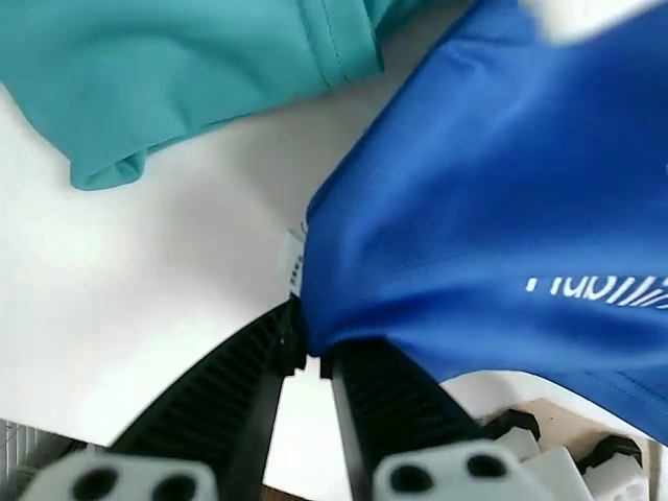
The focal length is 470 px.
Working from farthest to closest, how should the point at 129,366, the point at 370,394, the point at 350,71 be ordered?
the point at 129,366 → the point at 350,71 → the point at 370,394

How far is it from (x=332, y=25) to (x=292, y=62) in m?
0.019

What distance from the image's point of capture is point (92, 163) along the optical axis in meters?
0.197

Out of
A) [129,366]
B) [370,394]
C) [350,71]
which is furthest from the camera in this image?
[129,366]

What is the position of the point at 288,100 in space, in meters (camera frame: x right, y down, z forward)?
(-0.013, -0.056, 0.186)

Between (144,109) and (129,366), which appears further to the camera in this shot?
(129,366)

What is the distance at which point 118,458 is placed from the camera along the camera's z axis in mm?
75

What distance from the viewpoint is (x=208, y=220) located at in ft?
0.670

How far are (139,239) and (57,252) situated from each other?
4.0 centimetres

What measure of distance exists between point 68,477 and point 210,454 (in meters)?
0.021

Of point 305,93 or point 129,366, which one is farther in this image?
point 129,366

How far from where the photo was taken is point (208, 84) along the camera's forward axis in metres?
0.187

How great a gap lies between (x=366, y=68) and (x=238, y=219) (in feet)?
0.264

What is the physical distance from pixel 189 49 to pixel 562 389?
0.223 metres

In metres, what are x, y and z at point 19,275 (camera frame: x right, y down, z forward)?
(-0.141, 0.014, 0.222)

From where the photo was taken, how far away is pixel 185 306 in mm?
225

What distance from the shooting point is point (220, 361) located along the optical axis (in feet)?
0.347

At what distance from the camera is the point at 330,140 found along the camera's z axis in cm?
18.8

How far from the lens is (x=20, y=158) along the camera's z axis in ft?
0.661

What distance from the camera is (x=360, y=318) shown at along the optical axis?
12.3 cm

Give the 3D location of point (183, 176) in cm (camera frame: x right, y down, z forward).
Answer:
(-5.8, -2.8, 19.8)

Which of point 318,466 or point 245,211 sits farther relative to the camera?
point 318,466

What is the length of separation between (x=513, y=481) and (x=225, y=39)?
166 mm
